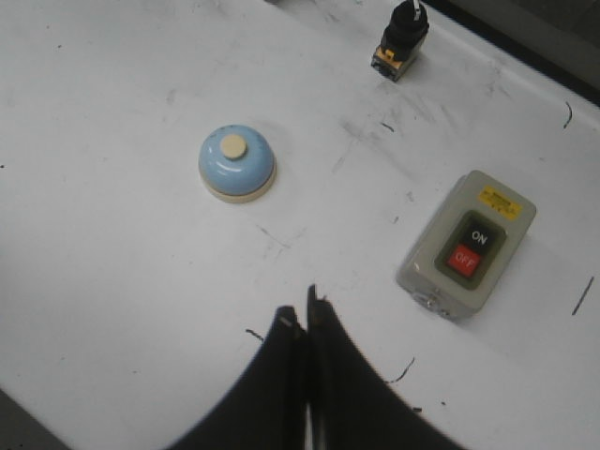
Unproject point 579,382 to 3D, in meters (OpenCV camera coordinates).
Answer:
(0.212, 0.126, 0.348)

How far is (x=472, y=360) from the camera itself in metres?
0.349

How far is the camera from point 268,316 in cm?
35.2

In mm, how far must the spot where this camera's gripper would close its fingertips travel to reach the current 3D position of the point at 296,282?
246

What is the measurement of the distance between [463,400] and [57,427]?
28.8 cm

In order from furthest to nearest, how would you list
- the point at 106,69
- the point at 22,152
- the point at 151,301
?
the point at 106,69, the point at 22,152, the point at 151,301

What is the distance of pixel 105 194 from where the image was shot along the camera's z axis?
0.374m

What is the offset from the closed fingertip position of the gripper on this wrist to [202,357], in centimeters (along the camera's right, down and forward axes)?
(-7.2, 7.3, 22.4)

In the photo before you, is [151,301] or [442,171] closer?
[151,301]

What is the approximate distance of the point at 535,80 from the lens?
42.4cm

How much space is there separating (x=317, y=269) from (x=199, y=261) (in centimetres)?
9.3

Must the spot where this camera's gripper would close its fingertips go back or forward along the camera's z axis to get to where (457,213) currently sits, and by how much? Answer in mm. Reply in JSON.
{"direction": "forward", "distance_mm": 212}

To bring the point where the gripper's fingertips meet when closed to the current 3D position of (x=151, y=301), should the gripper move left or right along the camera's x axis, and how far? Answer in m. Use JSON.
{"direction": "left", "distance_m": 0.113}

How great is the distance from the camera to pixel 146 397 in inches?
12.98

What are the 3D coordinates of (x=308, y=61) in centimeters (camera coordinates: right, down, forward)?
(1.1, -13.9, 42.3)

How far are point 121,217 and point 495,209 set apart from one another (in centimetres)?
28.4

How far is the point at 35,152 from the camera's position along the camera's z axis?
38.2 centimetres

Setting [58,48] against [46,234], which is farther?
[58,48]

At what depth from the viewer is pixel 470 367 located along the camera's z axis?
34.8cm

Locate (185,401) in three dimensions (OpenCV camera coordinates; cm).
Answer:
(-8.0, 13.3, 33.1)

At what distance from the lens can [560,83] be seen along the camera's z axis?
42.4cm

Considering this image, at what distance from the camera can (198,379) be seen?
336 millimetres

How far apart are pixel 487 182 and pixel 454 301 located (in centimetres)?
9.0

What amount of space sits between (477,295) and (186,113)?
10.79 inches

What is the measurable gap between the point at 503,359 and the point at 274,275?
0.185 meters

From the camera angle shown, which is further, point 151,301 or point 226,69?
point 226,69

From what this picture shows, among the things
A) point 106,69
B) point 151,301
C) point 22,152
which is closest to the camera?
point 151,301
